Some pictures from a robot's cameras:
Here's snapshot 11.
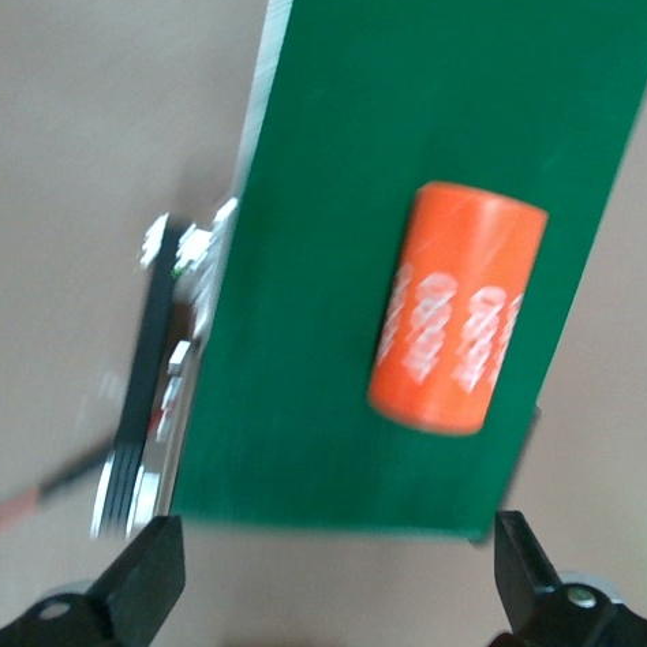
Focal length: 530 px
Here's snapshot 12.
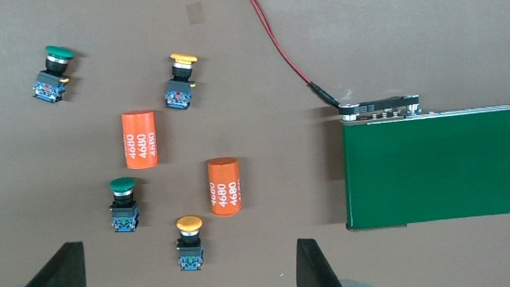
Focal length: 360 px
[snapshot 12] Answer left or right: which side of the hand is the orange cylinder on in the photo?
left

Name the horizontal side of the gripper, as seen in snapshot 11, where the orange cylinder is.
right

